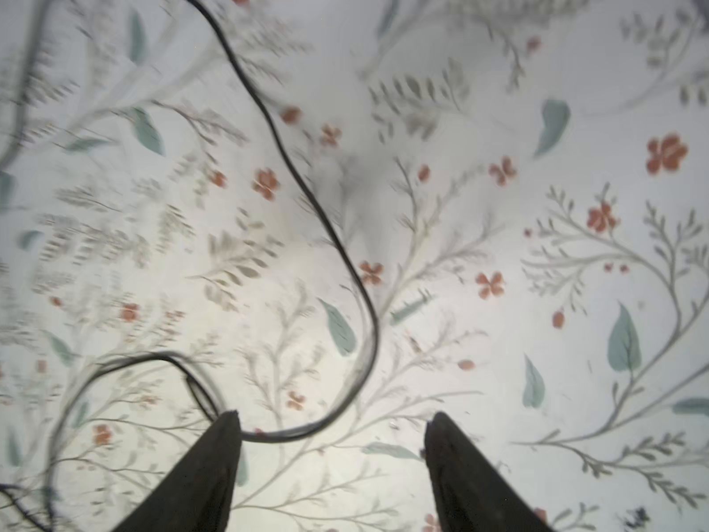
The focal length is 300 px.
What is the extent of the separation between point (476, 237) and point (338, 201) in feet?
0.249

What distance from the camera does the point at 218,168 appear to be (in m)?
0.177

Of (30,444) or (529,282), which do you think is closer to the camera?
(529,282)

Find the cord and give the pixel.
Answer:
(373,322)

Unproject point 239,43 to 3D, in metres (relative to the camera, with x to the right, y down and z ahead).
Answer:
(-0.069, -0.123, 0.169)

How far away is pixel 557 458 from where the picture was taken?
0.540 feet

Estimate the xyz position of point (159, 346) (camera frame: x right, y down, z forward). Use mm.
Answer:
(-132, 51, 193)

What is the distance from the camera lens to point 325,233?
172 mm

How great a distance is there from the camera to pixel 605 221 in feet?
0.500

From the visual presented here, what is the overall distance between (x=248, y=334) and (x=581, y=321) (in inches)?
7.17

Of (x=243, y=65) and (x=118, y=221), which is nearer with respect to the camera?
(x=243, y=65)

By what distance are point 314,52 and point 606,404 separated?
230mm

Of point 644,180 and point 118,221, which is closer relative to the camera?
point 644,180

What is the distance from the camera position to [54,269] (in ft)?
0.657

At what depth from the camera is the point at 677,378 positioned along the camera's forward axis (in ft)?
0.506

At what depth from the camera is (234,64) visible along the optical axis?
171 mm

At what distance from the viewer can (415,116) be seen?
16.0 centimetres

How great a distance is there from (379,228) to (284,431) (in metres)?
0.131
